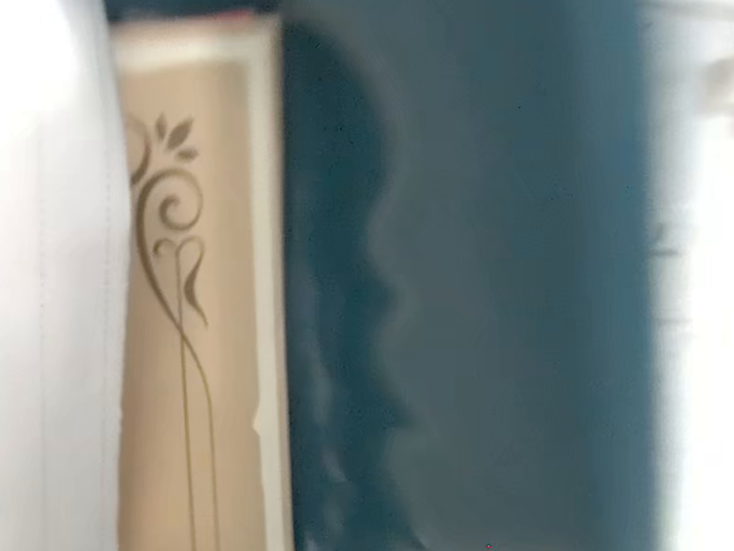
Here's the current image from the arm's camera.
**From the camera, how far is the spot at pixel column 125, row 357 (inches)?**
Close to 4.0 in.

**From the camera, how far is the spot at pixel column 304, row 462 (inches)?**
Close to 4.6 in.

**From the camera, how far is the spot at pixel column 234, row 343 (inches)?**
Close to 4.3 in.

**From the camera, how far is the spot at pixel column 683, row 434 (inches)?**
Close to 5.3 in.

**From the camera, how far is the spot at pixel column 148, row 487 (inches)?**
Close to 4.2 in.

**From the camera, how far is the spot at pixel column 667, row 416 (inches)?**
Close to 5.3 in.

